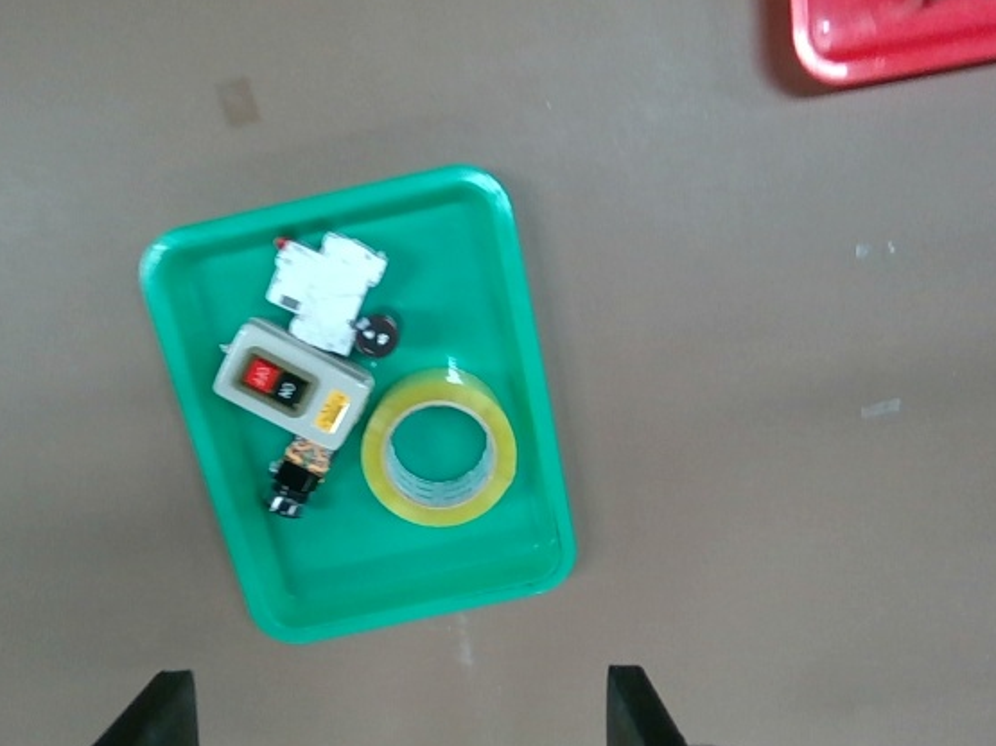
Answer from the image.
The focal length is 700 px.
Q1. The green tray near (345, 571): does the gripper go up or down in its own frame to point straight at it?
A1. Down

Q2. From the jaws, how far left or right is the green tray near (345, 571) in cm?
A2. Left by 7.7 centimeters

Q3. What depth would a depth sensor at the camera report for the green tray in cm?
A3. 58.1 centimeters

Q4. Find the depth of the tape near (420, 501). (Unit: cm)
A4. 52.1 centimeters

